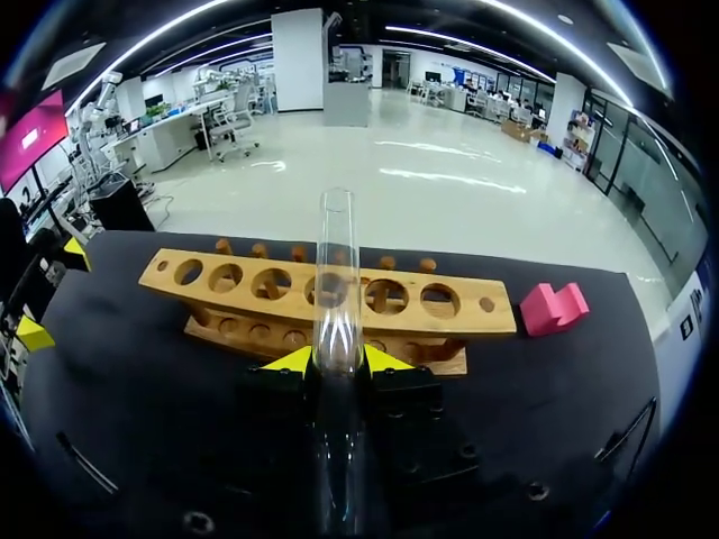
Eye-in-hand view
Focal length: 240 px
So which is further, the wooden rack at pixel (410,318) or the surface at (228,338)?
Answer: The surface at (228,338).
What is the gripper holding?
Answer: A clear glass test tube
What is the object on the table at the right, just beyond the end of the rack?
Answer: It is a pink block with a notch in its top.
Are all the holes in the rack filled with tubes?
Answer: No, the holes in the rack look empty.
